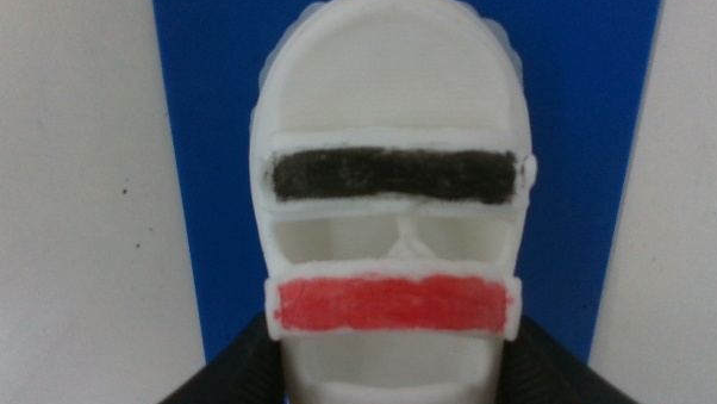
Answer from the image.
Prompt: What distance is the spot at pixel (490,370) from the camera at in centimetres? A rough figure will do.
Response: Roughly 9 cm from the viewpoint.

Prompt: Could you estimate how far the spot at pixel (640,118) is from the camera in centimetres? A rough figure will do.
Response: I'd say 12 cm.

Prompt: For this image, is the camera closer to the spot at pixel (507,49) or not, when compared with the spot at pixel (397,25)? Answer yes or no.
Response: no

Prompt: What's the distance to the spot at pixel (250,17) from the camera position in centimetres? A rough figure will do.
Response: It's 11 cm away.

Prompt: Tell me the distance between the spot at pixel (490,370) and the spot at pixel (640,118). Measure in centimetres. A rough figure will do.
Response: Somewhere around 7 cm.

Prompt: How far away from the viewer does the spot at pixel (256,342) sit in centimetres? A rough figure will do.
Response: Approximately 10 cm.

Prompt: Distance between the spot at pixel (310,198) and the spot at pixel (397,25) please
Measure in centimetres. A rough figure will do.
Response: Estimated: 3 cm.

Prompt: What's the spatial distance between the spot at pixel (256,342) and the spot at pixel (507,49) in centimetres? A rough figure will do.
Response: I'd say 8 cm.

